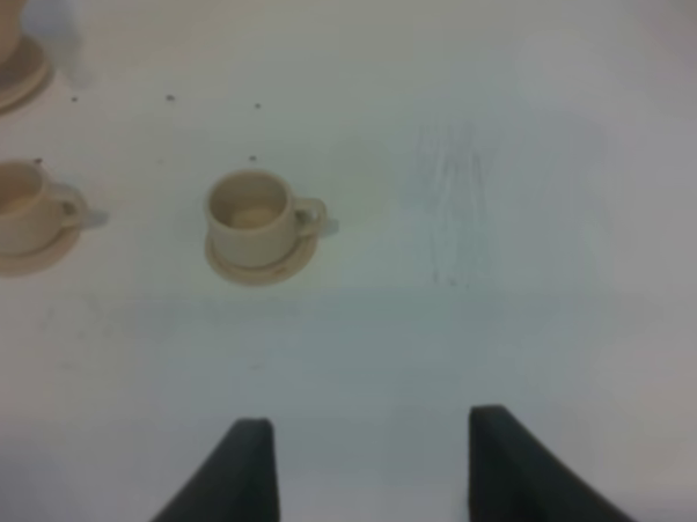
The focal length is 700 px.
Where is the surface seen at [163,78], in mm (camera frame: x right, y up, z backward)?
(-158, 156, -600)

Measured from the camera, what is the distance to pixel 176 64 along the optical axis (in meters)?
0.61

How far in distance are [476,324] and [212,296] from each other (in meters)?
0.17

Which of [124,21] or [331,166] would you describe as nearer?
[331,166]

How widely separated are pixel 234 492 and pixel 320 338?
0.34 metres

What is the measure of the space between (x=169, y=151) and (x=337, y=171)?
0.438 ft

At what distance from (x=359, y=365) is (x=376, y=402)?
26mm

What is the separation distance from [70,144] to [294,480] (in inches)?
13.15

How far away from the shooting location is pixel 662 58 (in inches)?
23.27

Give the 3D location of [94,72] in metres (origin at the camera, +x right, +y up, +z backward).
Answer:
(-0.220, 0.163, -0.608)

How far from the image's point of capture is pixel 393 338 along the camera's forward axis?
0.43 meters

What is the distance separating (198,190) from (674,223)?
33.4 centimetres

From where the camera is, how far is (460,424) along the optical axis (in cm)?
39.3

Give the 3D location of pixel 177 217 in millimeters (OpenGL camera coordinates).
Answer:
(-122, 32, -499)

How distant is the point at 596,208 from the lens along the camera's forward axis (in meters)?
0.49

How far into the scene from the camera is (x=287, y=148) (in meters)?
0.54

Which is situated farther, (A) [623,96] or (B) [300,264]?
(A) [623,96]

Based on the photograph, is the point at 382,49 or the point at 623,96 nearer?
the point at 623,96

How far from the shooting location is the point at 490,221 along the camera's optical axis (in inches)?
19.16

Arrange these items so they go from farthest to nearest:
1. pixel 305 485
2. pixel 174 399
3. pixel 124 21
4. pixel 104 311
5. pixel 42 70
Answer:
pixel 124 21, pixel 42 70, pixel 104 311, pixel 174 399, pixel 305 485

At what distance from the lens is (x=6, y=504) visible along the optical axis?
372 millimetres

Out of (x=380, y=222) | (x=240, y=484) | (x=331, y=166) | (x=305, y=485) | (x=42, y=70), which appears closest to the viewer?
(x=240, y=484)

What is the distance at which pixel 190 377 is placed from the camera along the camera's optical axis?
417 millimetres
